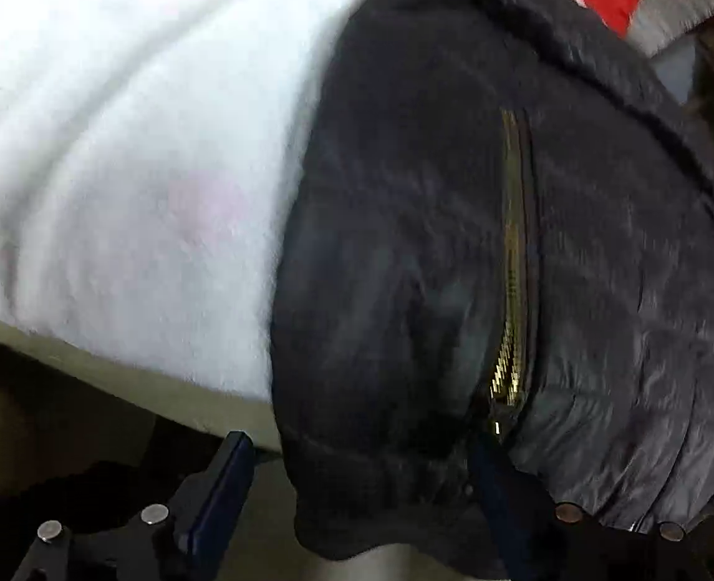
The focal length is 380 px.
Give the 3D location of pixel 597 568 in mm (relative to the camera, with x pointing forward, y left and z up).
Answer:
(44, -43, -47)

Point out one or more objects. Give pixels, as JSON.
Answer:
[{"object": "dark quilted jacket", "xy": [420, 221]}, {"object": "gold zipper", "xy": [511, 284]}]

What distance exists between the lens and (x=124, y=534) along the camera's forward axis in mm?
54

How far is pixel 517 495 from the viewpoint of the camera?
0.074 m

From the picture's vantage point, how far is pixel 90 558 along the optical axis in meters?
0.045

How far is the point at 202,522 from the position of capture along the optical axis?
0.207 ft

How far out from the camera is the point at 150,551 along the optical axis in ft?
0.166

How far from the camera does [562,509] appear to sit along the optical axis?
0.066 m

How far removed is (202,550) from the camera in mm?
58

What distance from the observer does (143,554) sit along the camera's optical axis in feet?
0.162
